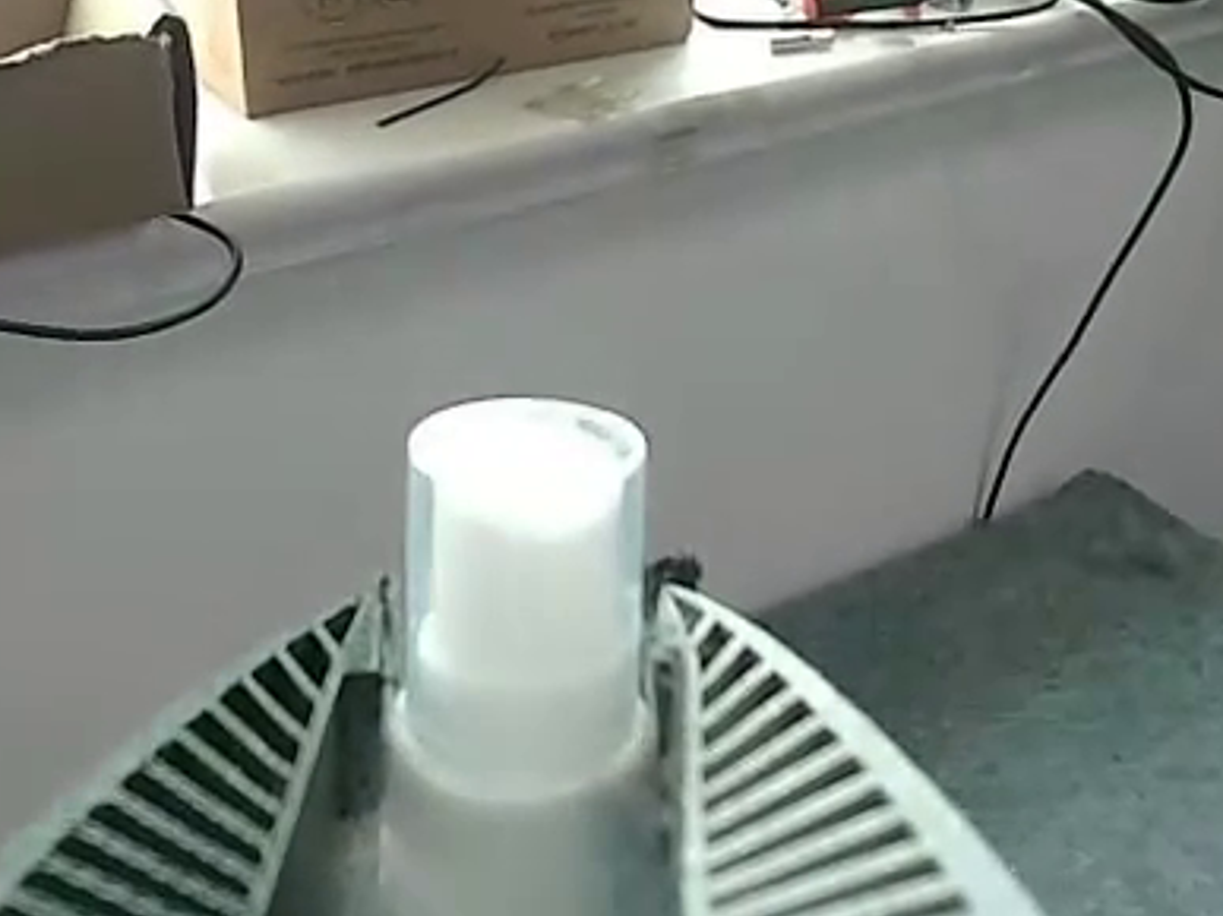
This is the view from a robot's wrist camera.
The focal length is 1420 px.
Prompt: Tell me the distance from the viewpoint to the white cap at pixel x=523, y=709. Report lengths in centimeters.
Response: ~12.0 cm

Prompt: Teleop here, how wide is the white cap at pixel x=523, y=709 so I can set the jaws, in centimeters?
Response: ~2.0 cm

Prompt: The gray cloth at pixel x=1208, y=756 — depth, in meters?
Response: ~0.568 m

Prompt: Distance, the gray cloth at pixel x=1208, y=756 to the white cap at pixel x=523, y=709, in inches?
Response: ~21.5 in

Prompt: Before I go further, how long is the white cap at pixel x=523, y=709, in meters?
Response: ~0.035 m

